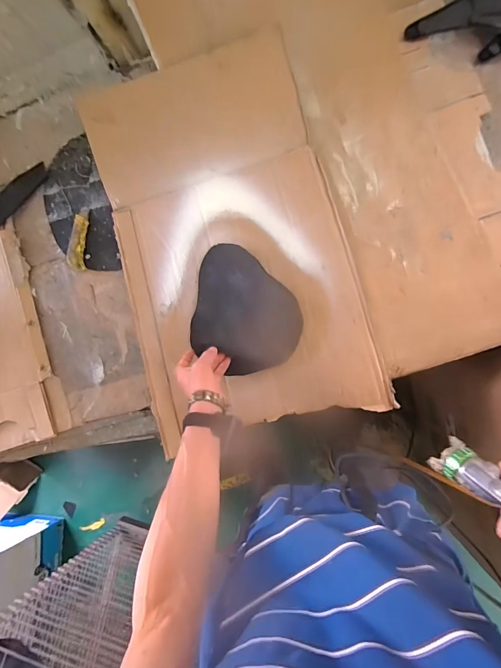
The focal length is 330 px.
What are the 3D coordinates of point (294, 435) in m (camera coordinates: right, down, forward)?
(0.184, 0.427, 1.394)

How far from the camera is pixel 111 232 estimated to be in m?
0.76

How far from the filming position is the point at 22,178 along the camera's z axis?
0.79m

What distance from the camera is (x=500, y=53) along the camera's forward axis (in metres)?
0.69

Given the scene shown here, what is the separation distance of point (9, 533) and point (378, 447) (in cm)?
167.5

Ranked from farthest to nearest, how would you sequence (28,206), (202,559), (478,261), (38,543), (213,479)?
(38,543) → (28,206) → (478,261) → (213,479) → (202,559)

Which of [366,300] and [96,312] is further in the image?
[96,312]

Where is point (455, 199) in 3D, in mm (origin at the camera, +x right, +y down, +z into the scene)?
(401, -264, 645)

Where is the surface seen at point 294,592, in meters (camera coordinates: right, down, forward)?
(0.047, 0.277, 0.354)

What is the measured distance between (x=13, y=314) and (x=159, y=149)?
499 millimetres

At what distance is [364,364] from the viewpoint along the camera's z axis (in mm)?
645

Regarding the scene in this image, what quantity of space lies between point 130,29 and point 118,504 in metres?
1.72

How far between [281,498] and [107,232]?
2.180 feet

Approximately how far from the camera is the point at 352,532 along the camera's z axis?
375 mm

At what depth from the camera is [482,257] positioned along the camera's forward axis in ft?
2.06

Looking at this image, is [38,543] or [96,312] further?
[38,543]

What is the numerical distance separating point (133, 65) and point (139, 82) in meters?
0.14

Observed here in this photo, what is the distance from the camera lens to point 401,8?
69.2 centimetres

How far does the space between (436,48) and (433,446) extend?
42.95 inches

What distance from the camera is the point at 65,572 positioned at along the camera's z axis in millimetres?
1070

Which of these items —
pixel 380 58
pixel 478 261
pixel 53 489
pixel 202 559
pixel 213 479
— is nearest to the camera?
pixel 202 559

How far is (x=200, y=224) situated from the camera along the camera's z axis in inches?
28.39

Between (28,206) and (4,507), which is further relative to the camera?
(4,507)
